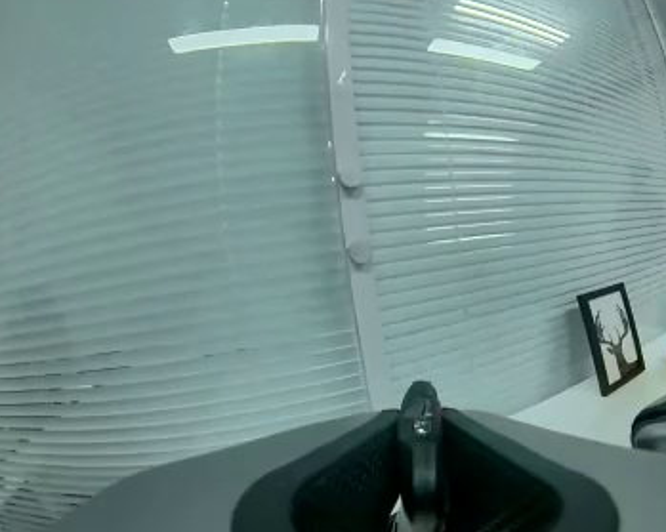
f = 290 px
What distance separates point [483, 241] from point [584, 107], in cm? Answer: 43
Point [287, 18] — depth, in cm? Answer: 38
is point [445, 98] further away than 90 cm from cam Answer: No
Less than 20 cm between the lens and point [584, 107]? Answer: No
From this vantage point, how far off is point [575, 184], in cm? Answer: 43
In this picture, how far from the camera is point [483, 241], in cm? Answer: 43
If you stretched a string from point [565, 136] straight to point [445, 98], how long would it be, in cm? Answer: 29
